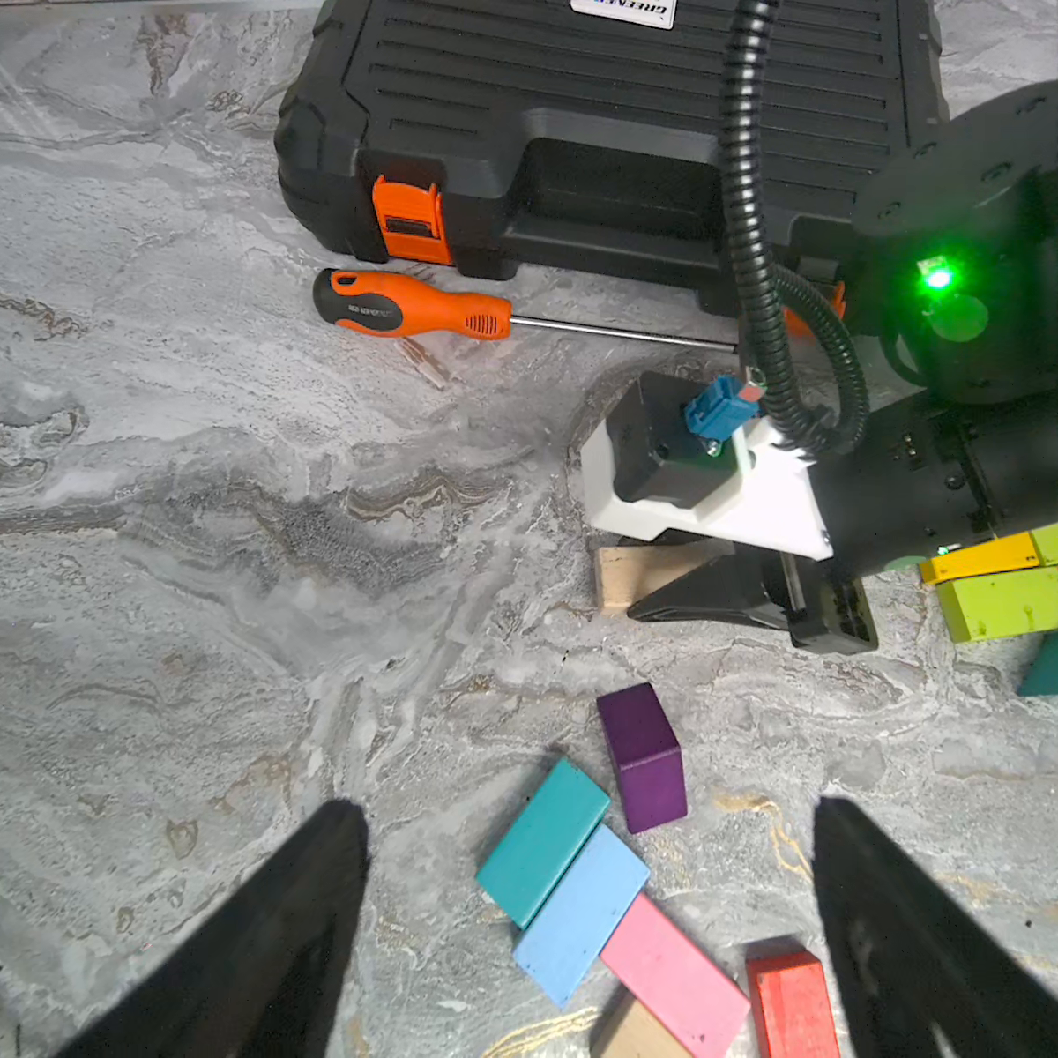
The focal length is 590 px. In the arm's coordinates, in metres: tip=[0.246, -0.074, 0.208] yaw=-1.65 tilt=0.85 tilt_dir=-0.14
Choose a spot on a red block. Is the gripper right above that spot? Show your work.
Red block: pixel (792, 1002)
Spot straight below the gripper: (562, 781)
Error right in the image ≈ 0.099 m
Error up in the image ≈ -0.080 m
Image right, in the arm's axes = (cos(yaw), sin(yaw)) = (cos(-1.65), sin(-1.65)) = (-0.079, -0.997)
Image up, in the arm's axes = (-sin(yaw), cos(yaw)) = (0.997, -0.079)
Move = error right · image right + error up · image up = 0.099 · (-0.079, -0.997) + (-0.080) · (0.997, -0.079) = (-0.088, -0.092) m
Goal = tip + move = (0.246, -0.074) + (-0.088, -0.092) = (0.158, -0.166) m
Distance to move = √((-0.088)² + (-0.092)²) = 0.127 m
Lined up (within 0.02 m)? 0.127 ≥ 0.02, so no
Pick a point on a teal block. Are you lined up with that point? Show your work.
Teal block: pixel (545, 839)
Spot straight below the gripper: (562, 781)
Error right in the image ≈ -0.007 m
Error up in the image ≈ -0.022 m
Image right, in the arm's axes = (cos(yaw), sin(yaw)) = (cos(-1.65), sin(-1.65)) = (-0.079, -0.997)
Image up, in the arm's axes = (-sin(yaw), cos(yaw)) = (0.997, -0.079)
Move = error right · image right + error up · image up = -0.007 · (-0.079, -0.997) + (-0.022) · (0.997, -0.079) = (-0.021, 0.009) m
Goal = tip + move = (0.246, -0.074) + (-0.021, 0.009) = (0.225, -0.065) m
Distance to move = √((-0.021)² + 0.009²) = 0.023 m
Lined up (within 0.02 m)? 0.023 ≥ 0.02, so no
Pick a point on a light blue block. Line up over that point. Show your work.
Light blue block: pixel (580, 910)
Spot straight below the gripper: (562, 781)
Error right in the image ≈ 0.009 m
Error up in the image ≈ -0.047 m
Image right, in the arm's axes = (cos(yaw), sin(yaw)) = (cos(-1.65), sin(-1.65)) = (-0.079, -0.997)
Image up, in the arm's axes = (-sin(yaw), cos(yaw)) = (0.997, -0.079)
Move = error right · image right + error up · image up = 0.009 · (-0.079, -0.997) + (-0.047) · (0.997, -0.079) = (-0.048, -0.005) m
Goal = tip + move = (0.246, -0.074) + (-0.048, -0.005) = (0.198, -0.079) m
Distance to move = √((-0.048)² + (-0.005)²) = 0.048 m
Lined up before moving (within 0.02 m)? 0.048 ≥ 0.02, so no
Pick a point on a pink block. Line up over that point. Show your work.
Pink block: pixel (673, 976)
Spot straight below the gripper: (562, 781)
Error right in the image ≈ 0.049 m
Error up in the image ≈ -0.070 m
Image right, in the arm's axes = (cos(yaw), sin(yaw)) = (cos(-1.65), sin(-1.65)) = (-0.079, -0.997)
Image up, in the arm's axes = (-sin(yaw), cos(yaw)) = (0.997, -0.079)
Move = error right · image right + error up · image up = 0.049 · (-0.079, -0.997) + (-0.070) · (0.997, -0.079) = (-0.074, -0.043) m
Goal = tip + move = (0.246, -0.074) + (-0.074, -0.043) = (0.172, -0.117) m
Distance to move = √((-0.074)² + (-0.043)²) = 0.086 m
Lined up before moving (within 0.02 m)? 0.086 ≥ 0.02, so no
